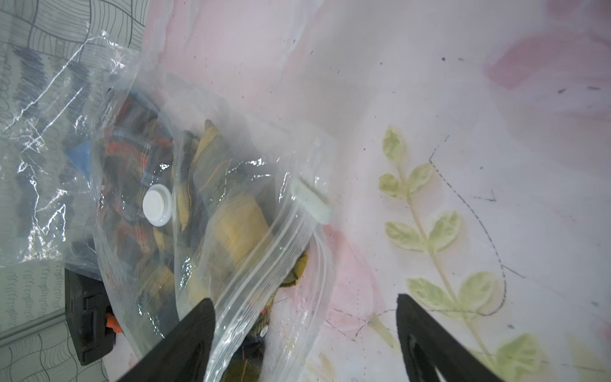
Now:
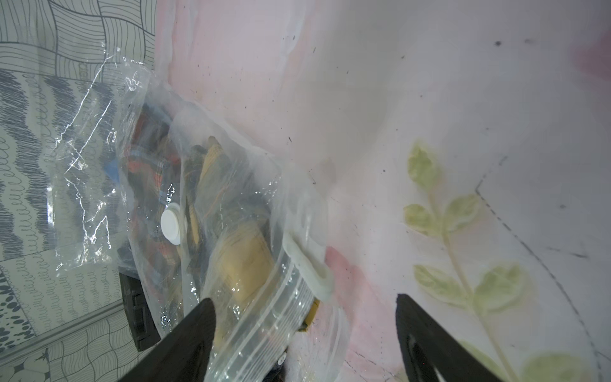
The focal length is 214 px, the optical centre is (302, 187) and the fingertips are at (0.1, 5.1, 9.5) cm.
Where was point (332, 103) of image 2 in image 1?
[324, 95]
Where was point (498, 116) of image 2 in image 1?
[443, 107]
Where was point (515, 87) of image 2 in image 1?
[453, 88]
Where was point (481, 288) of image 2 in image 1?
[433, 233]
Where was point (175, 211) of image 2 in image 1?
[161, 192]
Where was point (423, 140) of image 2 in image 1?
[393, 124]
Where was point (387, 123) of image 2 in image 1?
[368, 111]
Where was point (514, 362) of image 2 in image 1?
[454, 285]
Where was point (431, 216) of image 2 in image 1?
[399, 182]
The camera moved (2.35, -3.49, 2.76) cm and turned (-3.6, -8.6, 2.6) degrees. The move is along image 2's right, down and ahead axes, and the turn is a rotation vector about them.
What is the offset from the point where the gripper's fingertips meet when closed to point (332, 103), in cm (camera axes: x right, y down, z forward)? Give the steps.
Match in image 1: (324, 95)
Lens distortion: small, but non-square pixels can throw off triangulation
Depth ≈ 16.4 cm
Right of the camera ≈ 2.3 cm
Down from the camera ≈ -6.0 cm
Offset = (right, down, depth) - fingertips = (2.3, -6.0, 16.4) - (0.1, 5.1, 9.5) = (2.2, -11.1, 6.9) cm
Between the fingers? no
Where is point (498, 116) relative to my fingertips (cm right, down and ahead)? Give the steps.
Match in image 1: (443, 107)
Lens distortion: small
Corrected for the turn = (443, 107) rotated by (3.6, 8.6, -2.6) degrees = (495, 72)
Disparity in y = 72 - 116 = -44 px
Pixels from centre = 72 - 187 = -115 px
Depth = (focal length × move down - pixels from centre × move ahead) / disparity = (214 × (-3.49) - (-115) × 2.76) / (-44) = (-746.86 - (-317.4)) / (-44) = -429.46 / (-44) = 9.8 cm
Right of the camera ≈ 9.0 cm
Down from the camera ≈ -3.1 cm
Offset = (right, down, depth) - fingertips = (9.0, -3.1, 9.8) - (0.1, 5.1, 9.5) = (8.9, -8.2, 0.3) cm
Between the fingers? no
